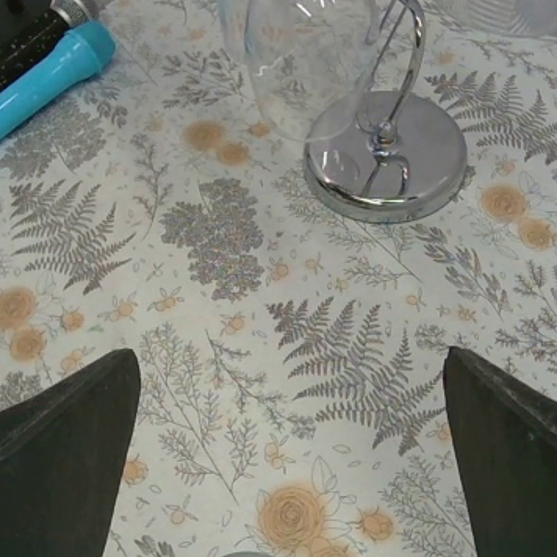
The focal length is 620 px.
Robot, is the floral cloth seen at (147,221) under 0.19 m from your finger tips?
no

